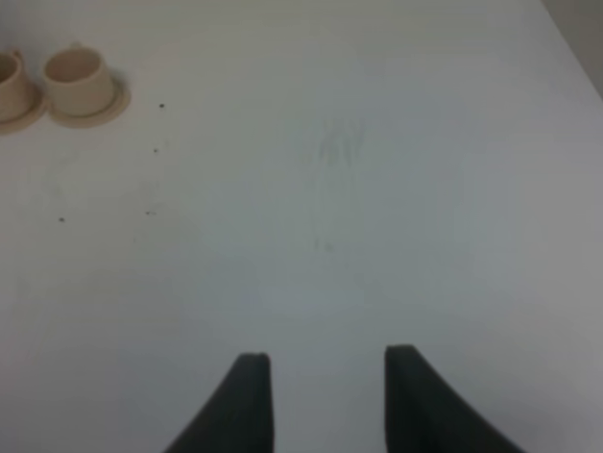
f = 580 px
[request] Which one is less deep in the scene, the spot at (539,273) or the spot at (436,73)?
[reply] the spot at (539,273)
